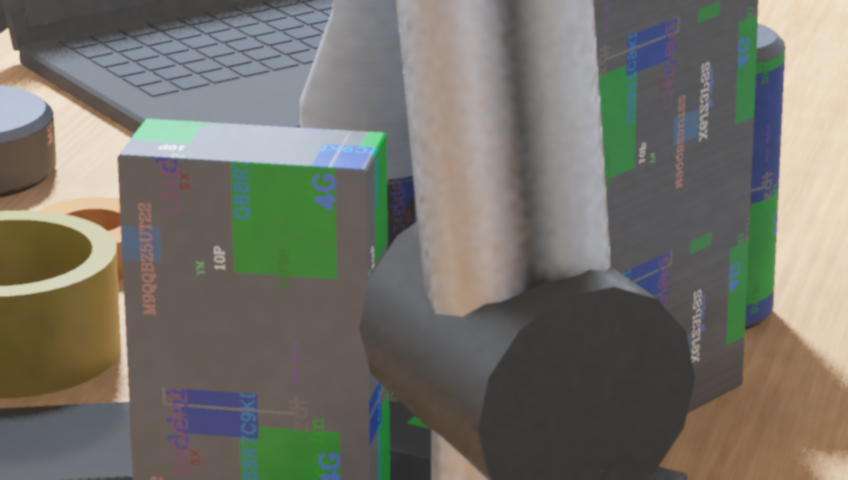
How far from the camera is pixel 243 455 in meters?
1.05

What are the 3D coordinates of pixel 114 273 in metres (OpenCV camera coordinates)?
(-0.135, 0.015, 1.253)

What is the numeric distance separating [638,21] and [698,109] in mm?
62

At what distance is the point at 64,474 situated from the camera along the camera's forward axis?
45.11 inches

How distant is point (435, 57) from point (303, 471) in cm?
30.1

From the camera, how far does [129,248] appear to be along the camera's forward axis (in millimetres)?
1025

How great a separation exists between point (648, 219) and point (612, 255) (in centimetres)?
2.4

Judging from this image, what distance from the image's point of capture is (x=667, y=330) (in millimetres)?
816

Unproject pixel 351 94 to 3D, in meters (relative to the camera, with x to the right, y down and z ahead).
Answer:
(-0.029, -0.058, 1.141)

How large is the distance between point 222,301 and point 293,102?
20.44 inches

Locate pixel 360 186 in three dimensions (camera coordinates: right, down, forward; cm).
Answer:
(-2.2, -1.9, 100.0)

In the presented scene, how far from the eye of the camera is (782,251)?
1.38m

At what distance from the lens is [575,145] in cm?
79.5

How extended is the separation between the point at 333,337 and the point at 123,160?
9.8 cm

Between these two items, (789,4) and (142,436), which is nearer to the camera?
(142,436)

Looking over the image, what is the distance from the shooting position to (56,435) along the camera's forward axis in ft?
3.87

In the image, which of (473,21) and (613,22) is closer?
(473,21)

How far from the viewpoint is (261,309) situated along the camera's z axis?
3.363 ft

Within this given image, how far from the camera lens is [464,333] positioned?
2.657 feet

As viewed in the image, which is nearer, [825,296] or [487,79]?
[487,79]

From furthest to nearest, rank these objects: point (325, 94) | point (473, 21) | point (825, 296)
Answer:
point (825, 296) → point (325, 94) → point (473, 21)

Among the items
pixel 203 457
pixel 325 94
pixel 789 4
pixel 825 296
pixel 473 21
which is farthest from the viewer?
pixel 789 4

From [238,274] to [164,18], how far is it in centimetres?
67.0
